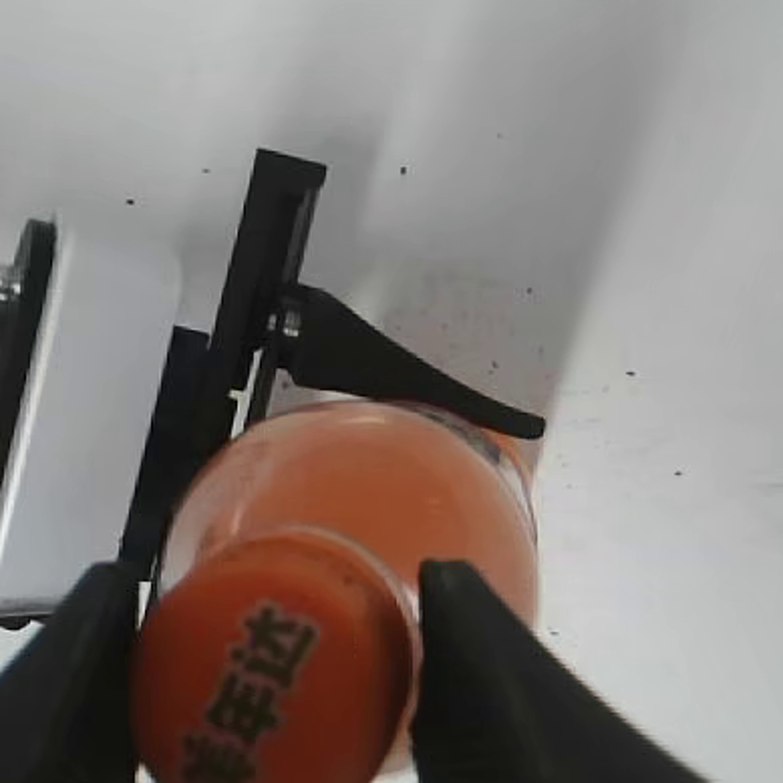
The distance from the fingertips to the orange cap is 2.3 centimetres.
